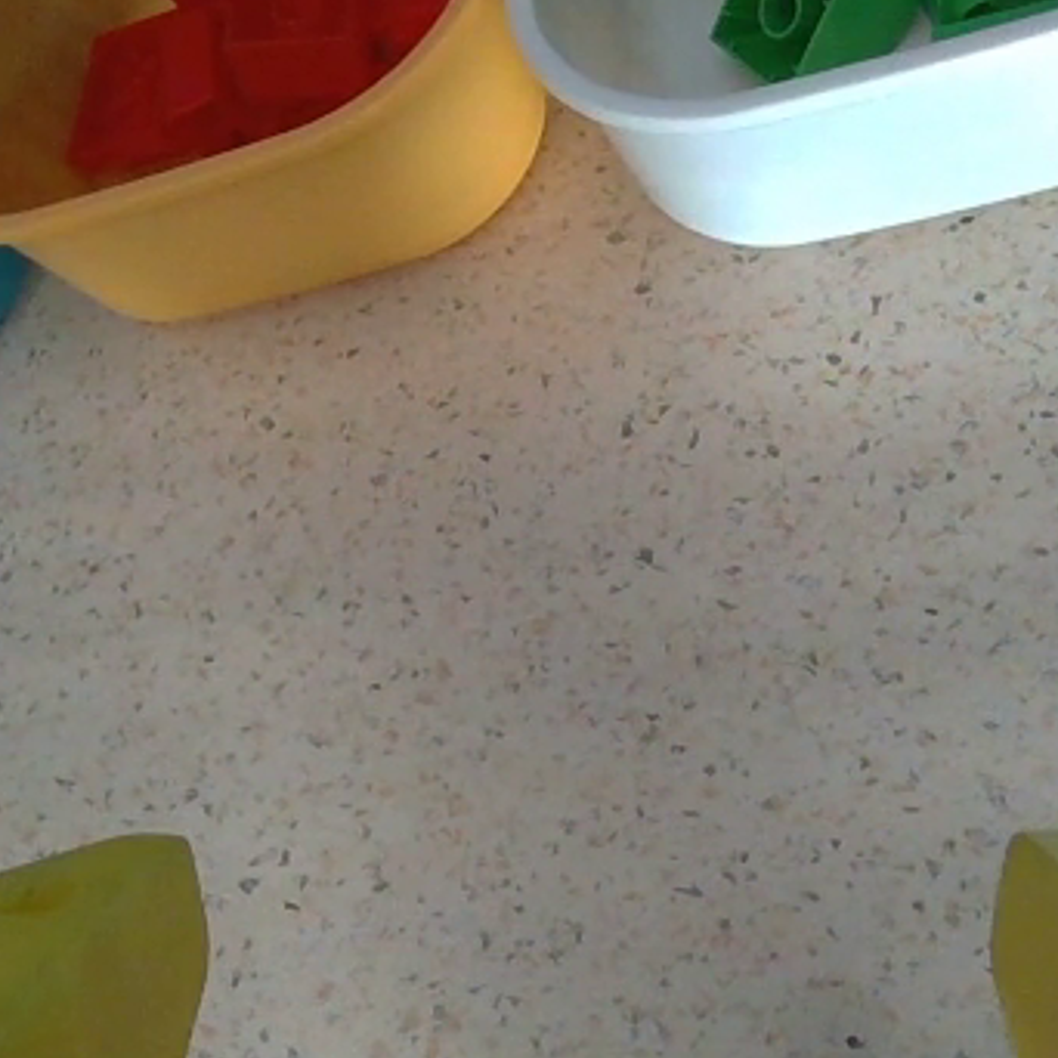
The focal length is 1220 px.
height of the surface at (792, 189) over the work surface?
36 millimetres
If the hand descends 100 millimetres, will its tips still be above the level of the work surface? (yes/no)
yes
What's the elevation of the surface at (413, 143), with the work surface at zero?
48 millimetres
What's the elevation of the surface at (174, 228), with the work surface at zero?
50 millimetres
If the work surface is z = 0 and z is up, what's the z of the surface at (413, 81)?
65 millimetres
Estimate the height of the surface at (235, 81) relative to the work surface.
36 millimetres
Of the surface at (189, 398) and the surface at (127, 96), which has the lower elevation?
the surface at (189, 398)
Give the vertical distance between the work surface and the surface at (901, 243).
0 millimetres
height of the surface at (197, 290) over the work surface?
22 millimetres
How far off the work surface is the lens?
233 millimetres
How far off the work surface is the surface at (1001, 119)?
43 millimetres
